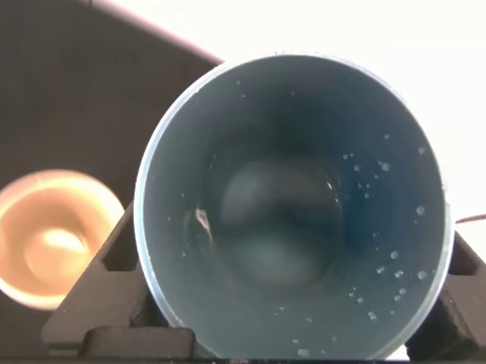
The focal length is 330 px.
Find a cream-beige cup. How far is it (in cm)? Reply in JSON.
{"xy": [48, 248], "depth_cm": 26.9}
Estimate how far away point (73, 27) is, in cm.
34.0
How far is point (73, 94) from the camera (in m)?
0.323
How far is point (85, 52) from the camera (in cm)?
34.0
